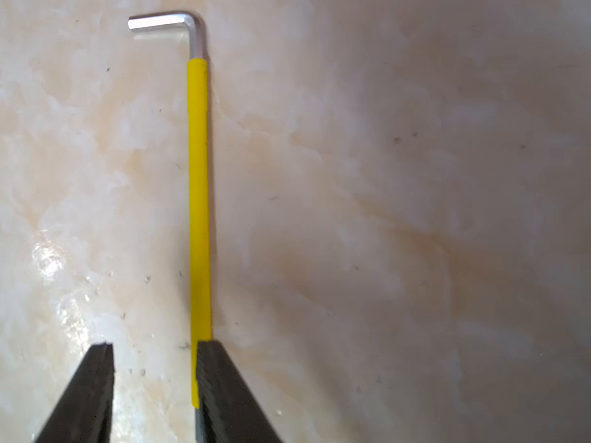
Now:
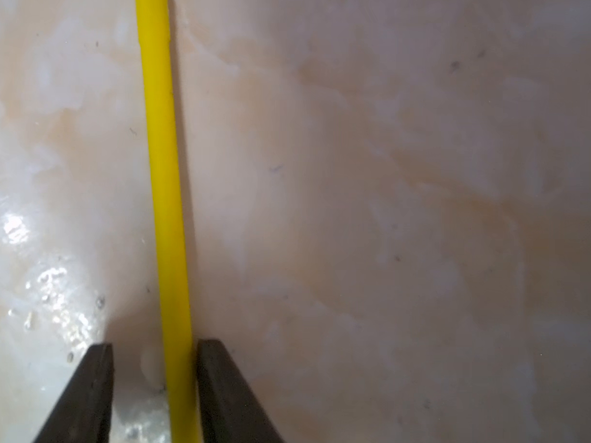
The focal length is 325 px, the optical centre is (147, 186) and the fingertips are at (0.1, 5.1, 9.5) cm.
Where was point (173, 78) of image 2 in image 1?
[207, 135]
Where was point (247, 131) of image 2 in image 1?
[254, 172]
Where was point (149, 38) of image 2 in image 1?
[194, 111]
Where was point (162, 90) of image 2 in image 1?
[199, 142]
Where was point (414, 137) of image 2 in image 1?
[369, 185]
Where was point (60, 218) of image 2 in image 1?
[125, 219]
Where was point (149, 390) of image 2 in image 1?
[175, 345]
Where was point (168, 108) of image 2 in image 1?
[202, 153]
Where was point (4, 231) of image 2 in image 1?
[88, 224]
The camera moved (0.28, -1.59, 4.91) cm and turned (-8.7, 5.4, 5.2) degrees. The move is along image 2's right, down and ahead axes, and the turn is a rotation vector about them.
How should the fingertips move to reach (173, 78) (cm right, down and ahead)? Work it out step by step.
Same point in image 1: (207, 135)
Lens distortion: small
Without the rotation = (207, 135) rotated by (8.7, -5.4, -5.2) degrees = (170, 80)
Shift in x = 170 - 173 = -3 px, too small to triangulate
Depth ≈ 9.5 cm
Right of the camera ≈ 0.7 cm
Down from the camera ≈ -2.9 cm
From the fingertips = (right, down, depth) - fingertips = (0.7, -2.9, 9.5) - (0.1, 5.1, 9.5) = (0.6, -8.0, 0.0) cm
Is that point where the fingertips would close? no
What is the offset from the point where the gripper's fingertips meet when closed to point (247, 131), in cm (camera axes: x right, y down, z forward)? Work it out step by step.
Same point in image 1: (254, 172)
Lens distortion: small
Without the rotation = (254, 172) rotated by (8.7, -5.4, -5.2) degrees = (219, 115)
Shift in x = 219 - 247 = -28 px
Pixels from centre = 219 - 147 = 72 px
Depth = (focal length · move right - pixels from centre · move ahead) / shift = (325 · 0.28 - 72 · 4.91) / (-28) = (91 - 353.52) / (-28) = -262.52 / (-28) = 9.4 cm
Right of the camera = (x - centre x) · depth / focal length = (247 - 147) · 9.4 / 325 = 2.9 cm
Down from the camera = (y - centre y) · depth / focal length = (131 - 186) · 9.4 / 325 = -1.6 cm
From the fingertips = (right, down, depth) - fingertips = (2.9, -1.6, 9.4) - (0.1, 5.1, 9.5) = (2.8, -6.7, -0.1) cm
Is that point where the fingertips would close? no
